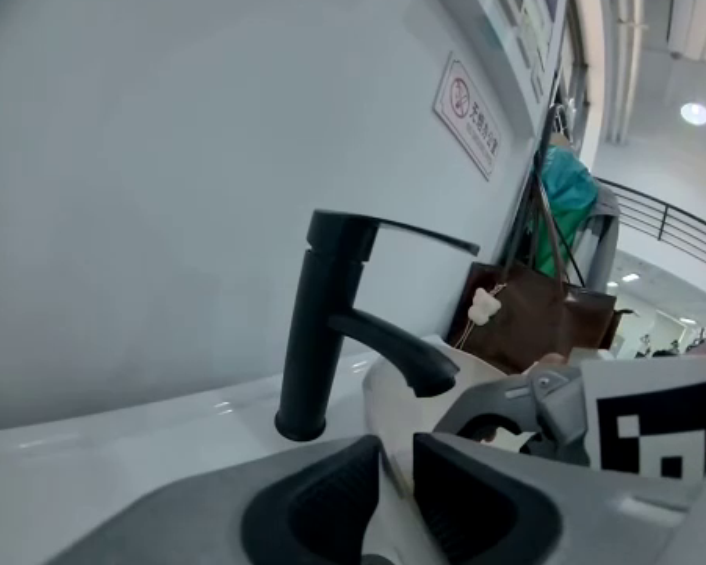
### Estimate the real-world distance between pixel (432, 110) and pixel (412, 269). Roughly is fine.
The direct distance between pixel (432, 110) and pixel (412, 269) works out to 24 centimeters.

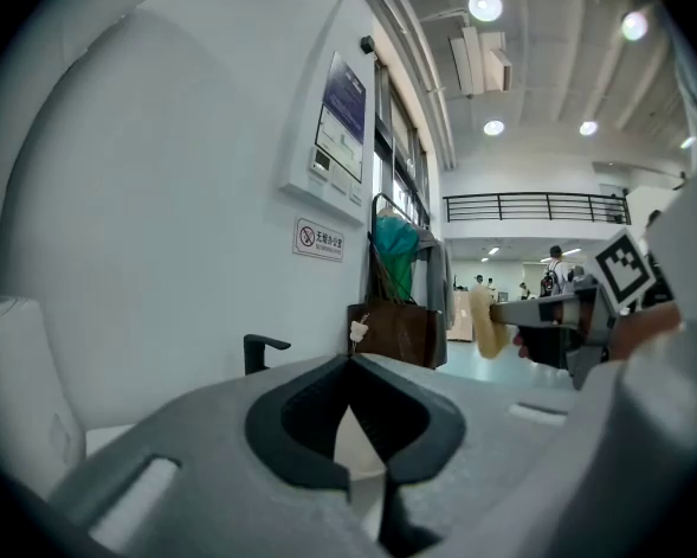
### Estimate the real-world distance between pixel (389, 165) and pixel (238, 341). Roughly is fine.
The direct distance between pixel (389, 165) and pixel (238, 341) works out to 211 centimeters.

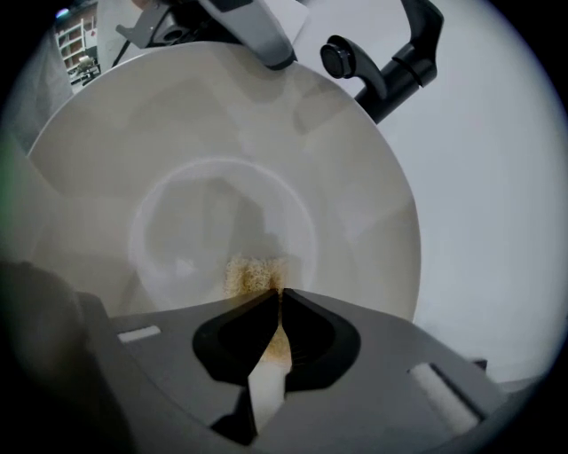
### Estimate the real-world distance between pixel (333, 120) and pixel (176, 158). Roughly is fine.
The direct distance between pixel (333, 120) and pixel (176, 158) works out to 15 centimeters.

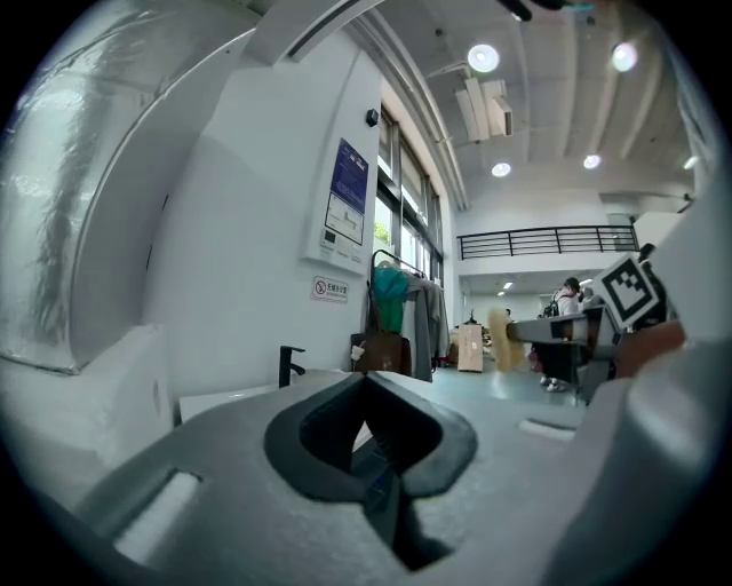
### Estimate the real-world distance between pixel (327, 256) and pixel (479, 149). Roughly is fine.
The direct distance between pixel (327, 256) and pixel (479, 149) works out to 568 centimeters.

